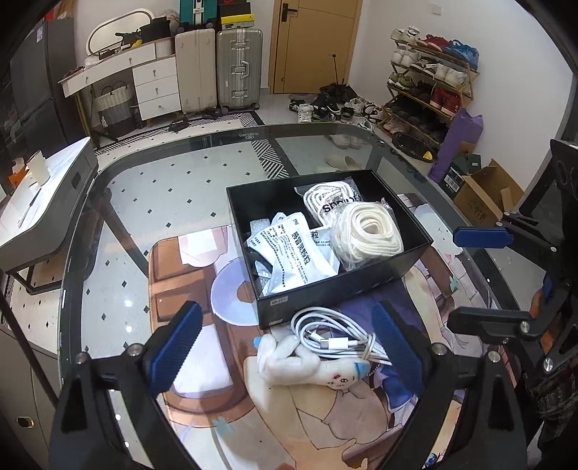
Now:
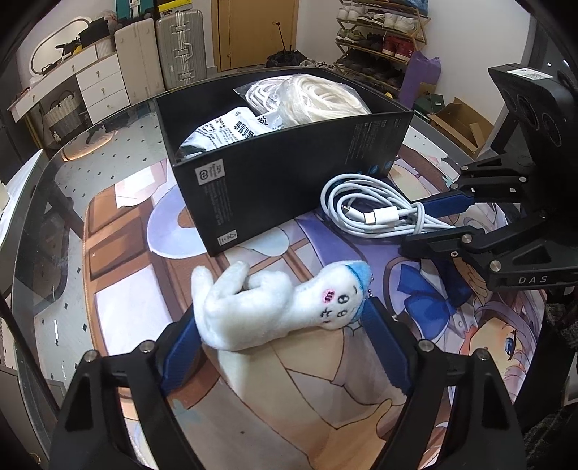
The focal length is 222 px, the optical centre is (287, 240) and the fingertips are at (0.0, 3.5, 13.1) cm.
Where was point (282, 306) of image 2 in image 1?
[312, 372]
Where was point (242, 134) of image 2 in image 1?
[298, 246]
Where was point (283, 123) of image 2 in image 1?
[331, 243]
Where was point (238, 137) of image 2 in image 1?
[295, 250]
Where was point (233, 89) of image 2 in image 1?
[294, 188]
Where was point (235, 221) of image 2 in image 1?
[284, 315]
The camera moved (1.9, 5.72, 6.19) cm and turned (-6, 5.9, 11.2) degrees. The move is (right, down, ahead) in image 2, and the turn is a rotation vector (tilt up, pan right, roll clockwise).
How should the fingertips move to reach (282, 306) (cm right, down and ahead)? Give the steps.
Same point in image 1: (312, 372)
Lens distortion: too large to triangulate
Depth by eye ≈ 9.4 cm
Right of the camera = (x - centre x) × depth / focal length = (282 - 287) × 9.4 / 222 = -0.2 cm
Down from the camera = (y - centre y) × depth / focal length = (306 - 240) × 9.4 / 222 = 2.8 cm
From the fingertips = (right, down, depth) - fingertips = (-0.2, 2.8, 9.4) - (0.0, 3.5, 13.1) = (-0.2, -0.7, -3.7) cm
Between the fingers? maybe
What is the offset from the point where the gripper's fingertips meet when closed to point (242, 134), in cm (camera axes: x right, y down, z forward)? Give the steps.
Same point in image 1: (298, 246)
Lens distortion: too large to triangulate
Depth by eye ≈ 13.6 cm
Right of the camera ≈ -3.1 cm
Down from the camera ≈ -7.2 cm
From the fingertips = (right, down, depth) - fingertips = (-3.1, -7.2, 13.6) - (0.0, 3.5, 13.1) = (-3.1, -10.7, 0.5) cm
Between the fingers? no
